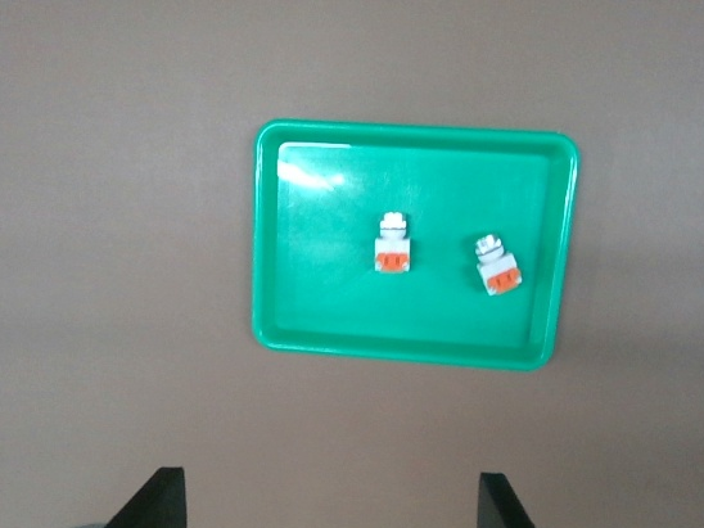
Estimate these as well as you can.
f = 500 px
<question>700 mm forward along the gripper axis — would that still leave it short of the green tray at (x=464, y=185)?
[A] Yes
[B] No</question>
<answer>B</answer>
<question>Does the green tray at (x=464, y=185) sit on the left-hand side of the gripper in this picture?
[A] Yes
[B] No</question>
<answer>B</answer>
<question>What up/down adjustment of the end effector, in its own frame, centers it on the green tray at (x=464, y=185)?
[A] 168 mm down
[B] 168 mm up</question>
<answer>B</answer>
